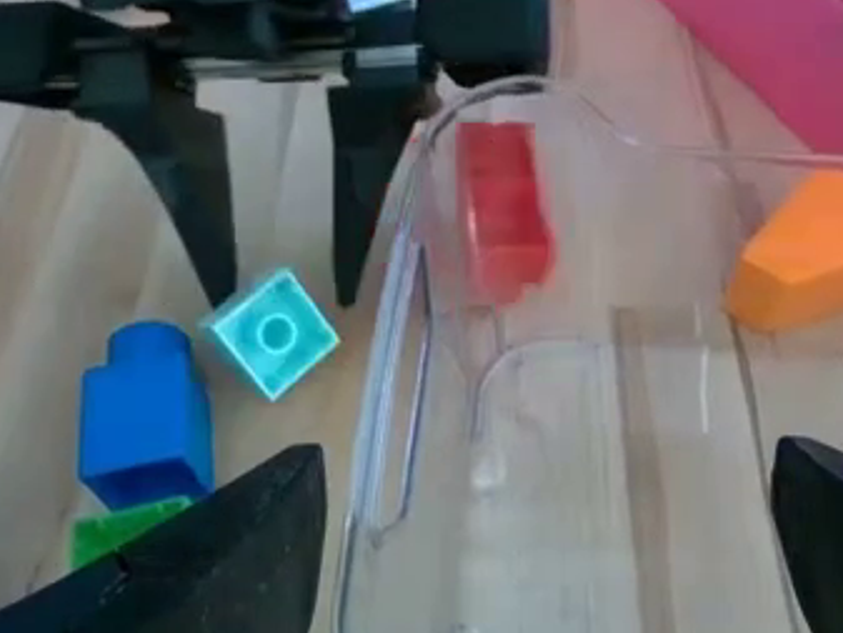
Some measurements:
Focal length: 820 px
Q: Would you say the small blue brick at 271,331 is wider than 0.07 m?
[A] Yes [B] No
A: B
